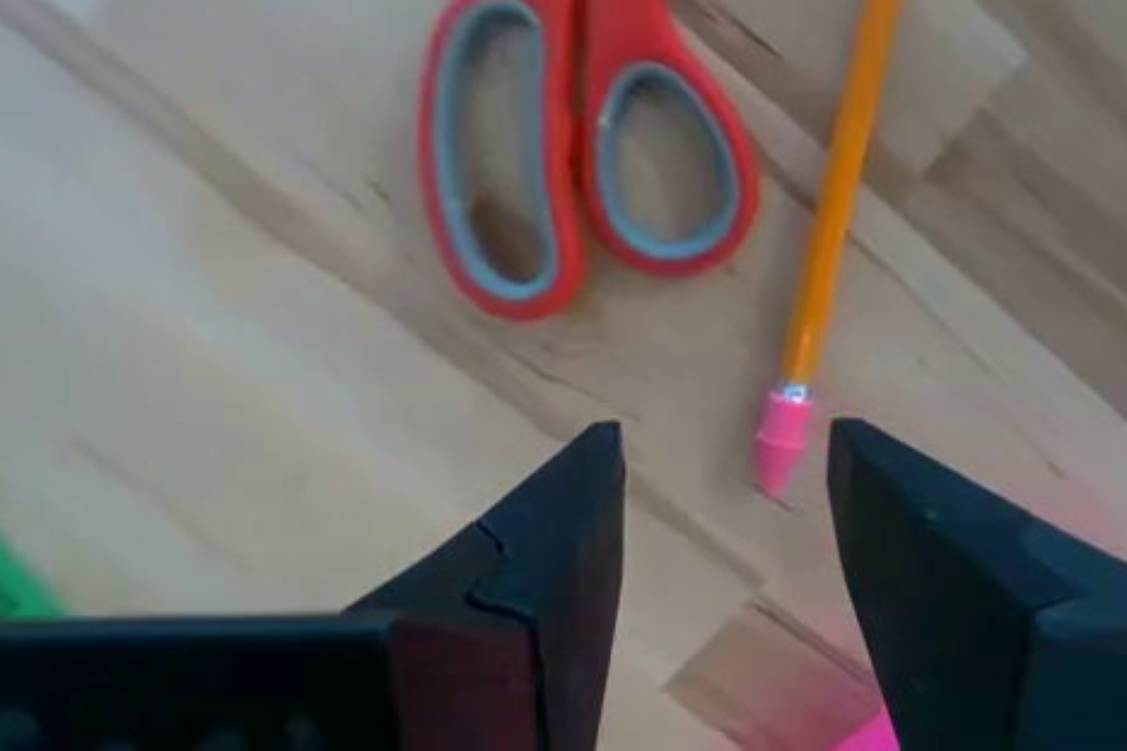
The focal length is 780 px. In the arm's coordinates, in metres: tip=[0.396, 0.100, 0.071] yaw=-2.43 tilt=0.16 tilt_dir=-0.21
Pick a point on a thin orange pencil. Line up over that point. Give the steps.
Thin orange pencil: at (780, 438)
Where the gripper would land: (741, 325)
Gap right in the image ≈ 0.010 m
Gap up in the image ≈ -0.027 m
Image right, in the arm's axes = (cos(yaw), sin(yaw)) = (cos(-2.43), sin(-2.43)) = (-0.757, -0.653)
Image up, in the arm's axes = (-sin(yaw), cos(yaw)) = (0.653, -0.757)
Move = gap right · image right + gap up · image up = 0.010 · (-0.757, -0.653) + (-0.027) · (0.653, -0.757) = (-0.025, 0.014) m
Target = tip + move = (0.396, 0.100) + (-0.025, 0.014) = (0.371, 0.114) m
Length of the move = √((-0.025)² + 0.014²) = 0.029 m
Lined up before moving (within 0.02 m)? 0.029 ≥ 0.02, so no
